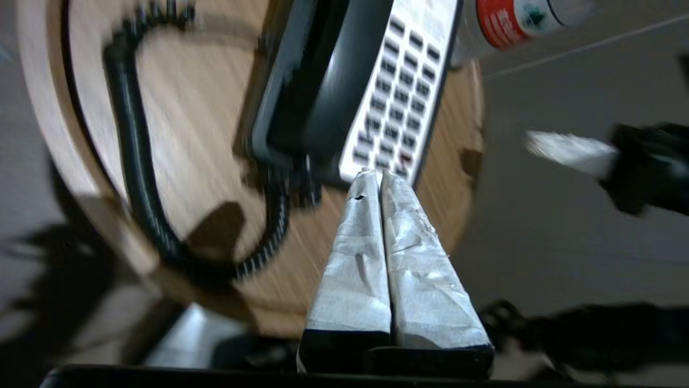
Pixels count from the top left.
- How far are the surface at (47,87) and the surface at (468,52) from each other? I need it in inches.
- ~12.8 in
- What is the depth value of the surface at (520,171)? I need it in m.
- Roughly 0.998 m.
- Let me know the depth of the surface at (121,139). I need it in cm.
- Close to 19.6 cm.
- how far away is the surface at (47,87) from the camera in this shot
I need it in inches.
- It's about 7.1 in away.
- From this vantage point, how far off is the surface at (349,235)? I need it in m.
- Somewhere near 0.097 m.
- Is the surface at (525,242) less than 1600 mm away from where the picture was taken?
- yes
